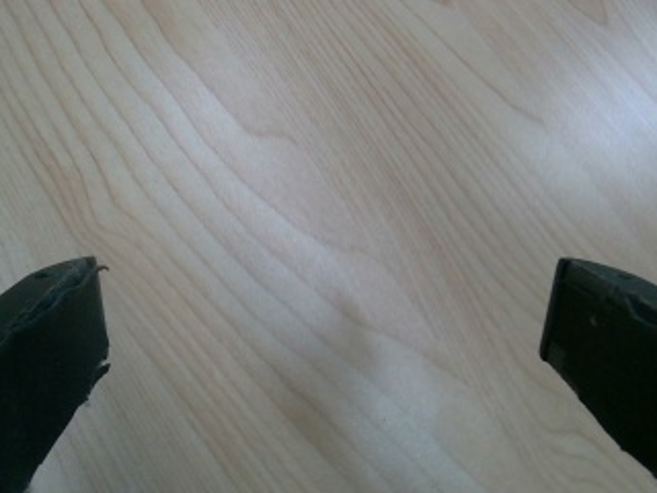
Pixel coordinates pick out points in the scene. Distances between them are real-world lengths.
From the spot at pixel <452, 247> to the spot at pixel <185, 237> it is 9.8 cm.
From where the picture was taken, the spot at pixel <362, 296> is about 16.0 cm away.
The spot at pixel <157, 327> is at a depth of 14.1 cm.
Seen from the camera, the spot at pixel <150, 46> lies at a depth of 15.8 cm.
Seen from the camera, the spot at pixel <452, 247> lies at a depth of 17.3 cm.
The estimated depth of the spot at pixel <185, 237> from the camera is 14.9 cm.
